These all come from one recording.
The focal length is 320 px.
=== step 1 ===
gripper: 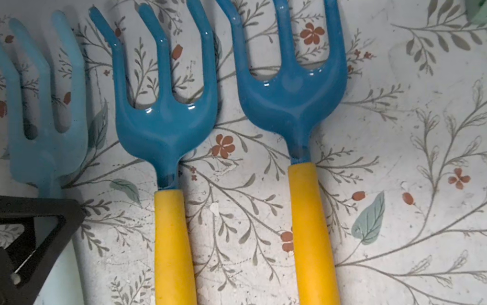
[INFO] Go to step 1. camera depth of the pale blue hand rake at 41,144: 10.6 in
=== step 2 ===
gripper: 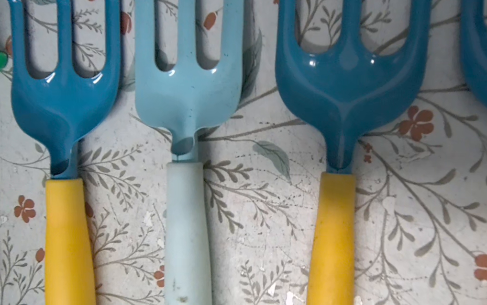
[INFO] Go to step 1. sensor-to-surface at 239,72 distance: 9.0 in
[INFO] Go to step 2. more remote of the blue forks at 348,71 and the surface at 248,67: the surface at 248,67
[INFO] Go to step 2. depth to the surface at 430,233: 5.7 in
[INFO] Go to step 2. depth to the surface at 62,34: 8.8 in
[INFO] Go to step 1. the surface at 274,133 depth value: 8.8 in
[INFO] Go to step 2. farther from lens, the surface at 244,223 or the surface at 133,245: the surface at 133,245
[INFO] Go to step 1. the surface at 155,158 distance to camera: 9.3 in
